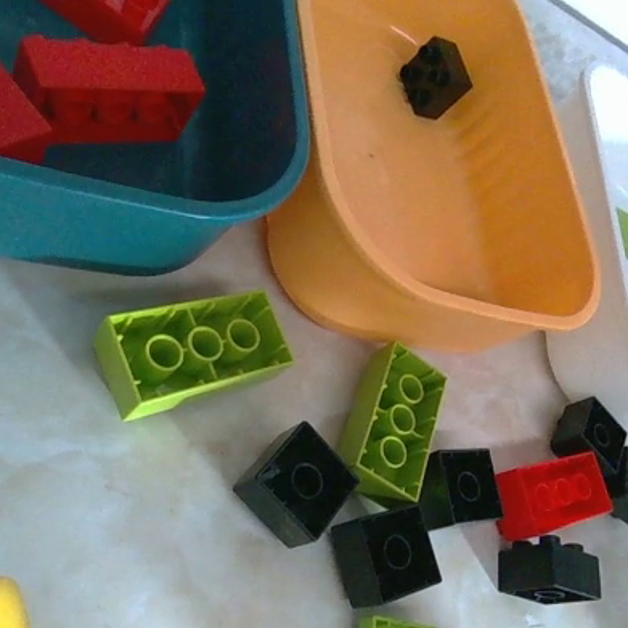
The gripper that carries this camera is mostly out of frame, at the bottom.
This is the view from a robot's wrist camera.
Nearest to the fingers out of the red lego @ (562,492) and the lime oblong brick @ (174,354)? The lime oblong brick is nearer.
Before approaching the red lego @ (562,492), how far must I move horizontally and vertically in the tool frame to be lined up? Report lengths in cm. The gripper should go 10.8cm right and 11.0cm down.
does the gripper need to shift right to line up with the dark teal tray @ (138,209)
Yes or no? no
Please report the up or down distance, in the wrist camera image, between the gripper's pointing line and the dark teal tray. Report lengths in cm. Go 3.9cm up.
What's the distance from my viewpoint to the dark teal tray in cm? Looks like 17.6cm.
